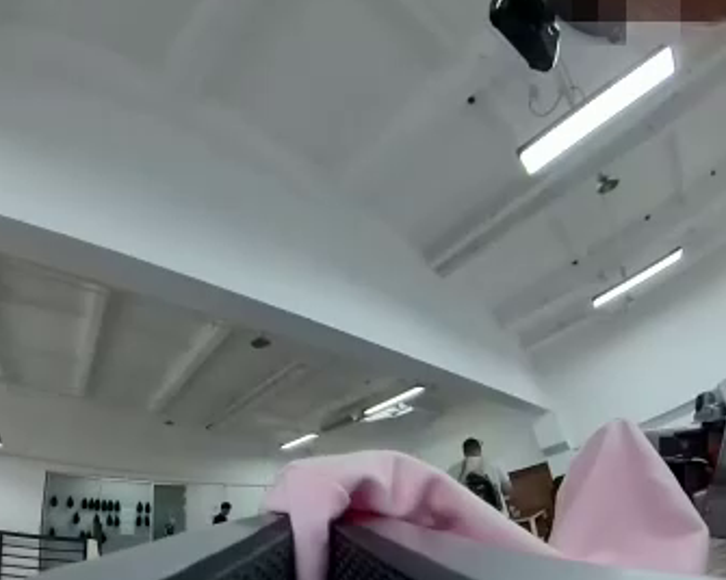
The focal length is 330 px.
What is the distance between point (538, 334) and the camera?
5119 millimetres

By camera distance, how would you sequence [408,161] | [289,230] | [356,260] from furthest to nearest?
[408,161] → [356,260] → [289,230]

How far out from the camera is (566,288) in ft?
14.116

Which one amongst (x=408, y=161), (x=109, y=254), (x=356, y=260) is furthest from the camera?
(x=408, y=161)

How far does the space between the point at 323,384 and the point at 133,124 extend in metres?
4.849

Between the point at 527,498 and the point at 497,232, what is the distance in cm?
421.7

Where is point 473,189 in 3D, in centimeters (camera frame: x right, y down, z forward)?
(109.4, -100.6, 323.9)

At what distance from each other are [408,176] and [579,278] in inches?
115.94

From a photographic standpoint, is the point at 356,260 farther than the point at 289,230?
Yes

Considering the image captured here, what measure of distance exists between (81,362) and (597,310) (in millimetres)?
8208

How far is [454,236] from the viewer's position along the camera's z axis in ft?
11.773

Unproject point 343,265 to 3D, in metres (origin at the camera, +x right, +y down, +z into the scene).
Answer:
(-0.133, -0.177, 2.311)

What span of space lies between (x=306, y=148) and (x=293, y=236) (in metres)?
1.034

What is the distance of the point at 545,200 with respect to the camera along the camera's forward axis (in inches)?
124.12

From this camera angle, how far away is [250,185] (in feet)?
6.758

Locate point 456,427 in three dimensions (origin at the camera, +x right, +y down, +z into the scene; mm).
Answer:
(1764, 2448, 5594)

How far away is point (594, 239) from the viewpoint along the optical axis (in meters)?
3.883

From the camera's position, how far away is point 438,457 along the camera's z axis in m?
5.497

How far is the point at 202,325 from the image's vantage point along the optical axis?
405.0cm

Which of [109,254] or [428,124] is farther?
[428,124]

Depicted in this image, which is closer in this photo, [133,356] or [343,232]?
[343,232]

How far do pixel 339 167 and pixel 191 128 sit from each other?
1.260m

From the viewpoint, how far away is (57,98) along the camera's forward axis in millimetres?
1256
